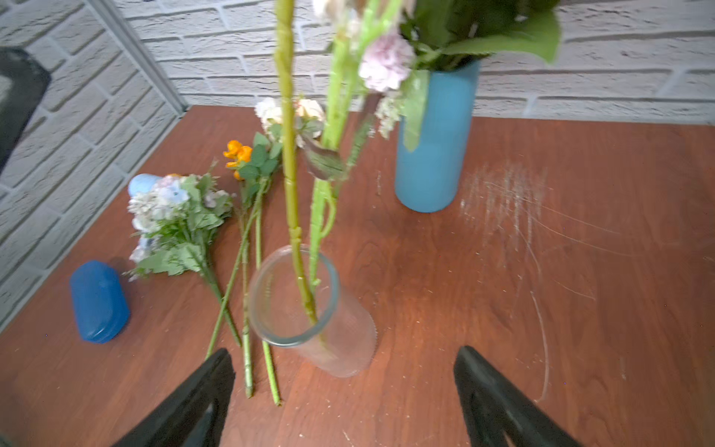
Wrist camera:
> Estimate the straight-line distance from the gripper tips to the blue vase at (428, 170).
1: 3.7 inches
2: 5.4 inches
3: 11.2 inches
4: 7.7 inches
3
